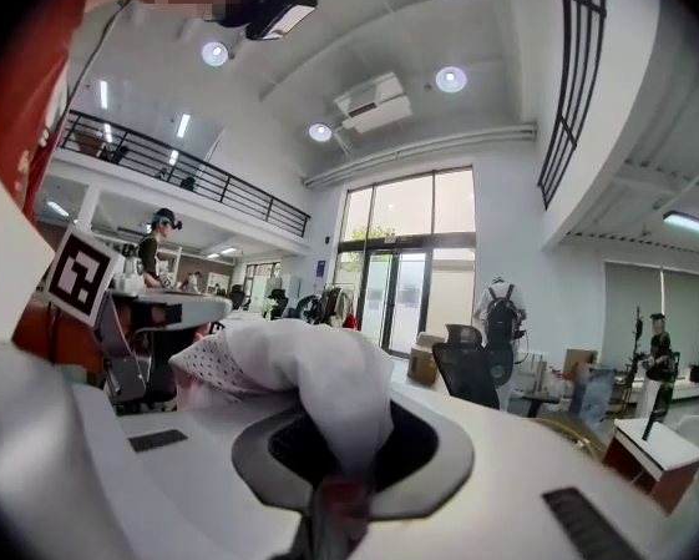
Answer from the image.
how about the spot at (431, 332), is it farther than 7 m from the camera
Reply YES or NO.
NO
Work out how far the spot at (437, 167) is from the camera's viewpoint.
approximately 3.97 m
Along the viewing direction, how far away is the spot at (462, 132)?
approximately 3.08 m
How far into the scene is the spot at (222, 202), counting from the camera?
approximately 4.04 m
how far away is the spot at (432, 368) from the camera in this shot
approximately 2.77 m
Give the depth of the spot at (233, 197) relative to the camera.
approximately 4.38 m
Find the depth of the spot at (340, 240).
approximately 5.51 m
